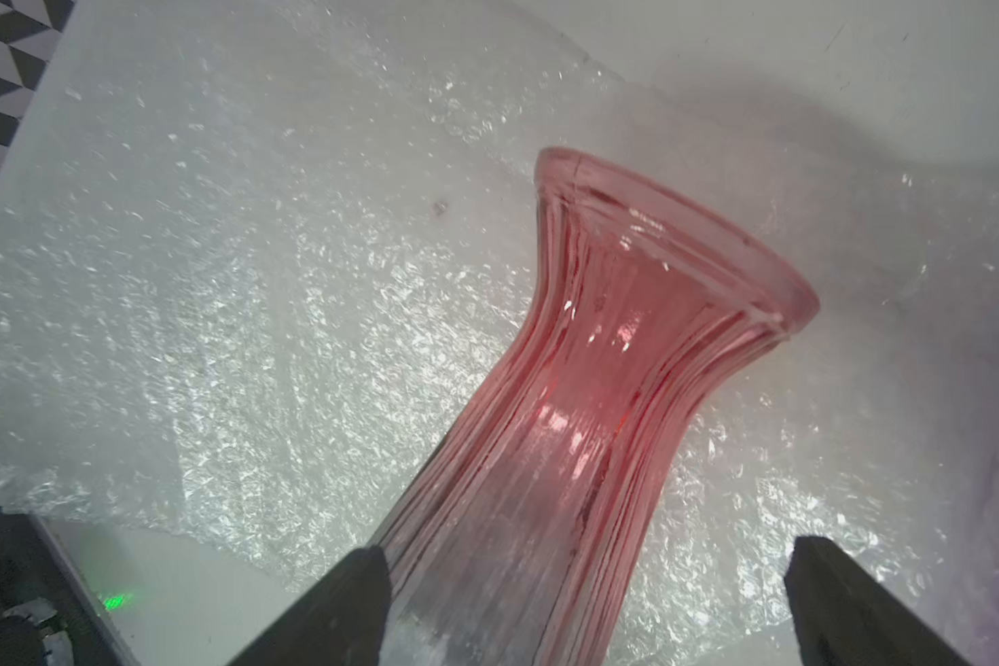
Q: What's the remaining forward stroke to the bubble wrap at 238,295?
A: approx. 16.7 cm
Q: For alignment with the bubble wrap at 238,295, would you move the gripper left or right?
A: left
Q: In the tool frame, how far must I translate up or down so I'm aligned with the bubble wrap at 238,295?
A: 2.1 cm down
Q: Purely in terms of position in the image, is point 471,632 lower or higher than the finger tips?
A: lower
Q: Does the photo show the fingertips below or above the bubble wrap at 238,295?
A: below
